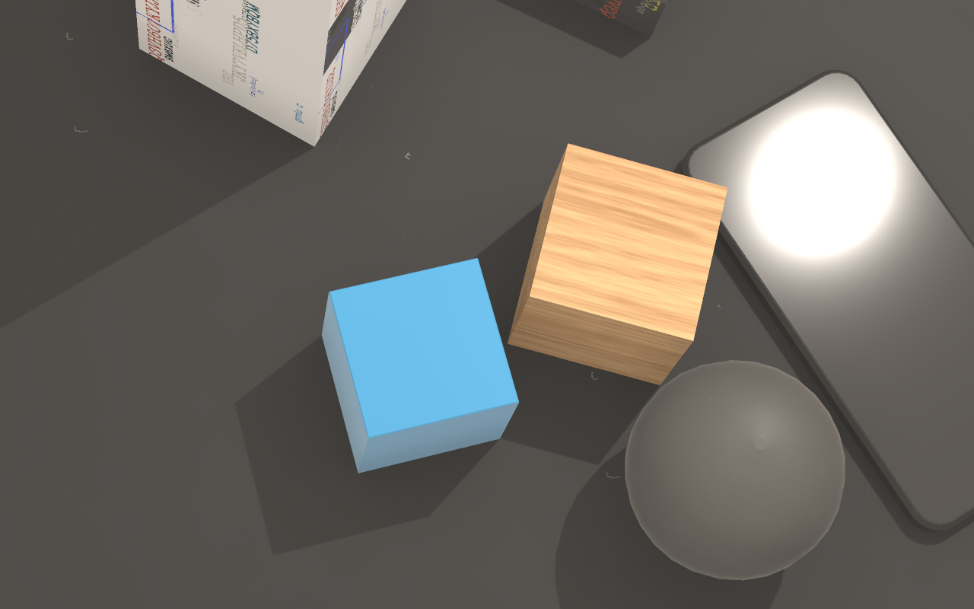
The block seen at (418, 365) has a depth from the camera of 64.2 cm.
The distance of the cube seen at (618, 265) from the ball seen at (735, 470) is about 7.4 cm.
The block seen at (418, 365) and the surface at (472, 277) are 3.2 cm apart.
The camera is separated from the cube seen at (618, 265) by 65.4 cm.
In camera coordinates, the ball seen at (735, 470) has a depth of 62.5 cm.
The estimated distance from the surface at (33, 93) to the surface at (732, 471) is 25.9 cm.
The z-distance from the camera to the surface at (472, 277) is 65.2 cm.
